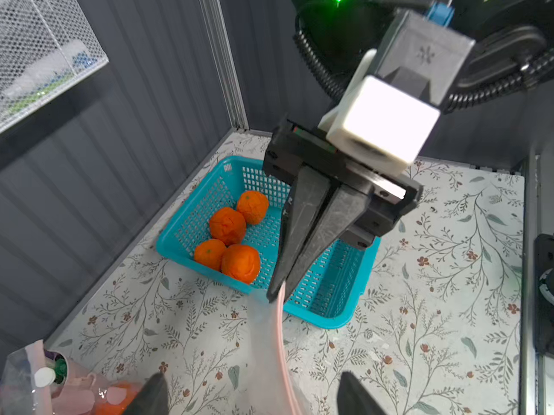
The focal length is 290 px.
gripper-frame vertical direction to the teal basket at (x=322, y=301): down
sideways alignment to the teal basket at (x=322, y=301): right: 0.12 m
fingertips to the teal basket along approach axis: 0.32 m
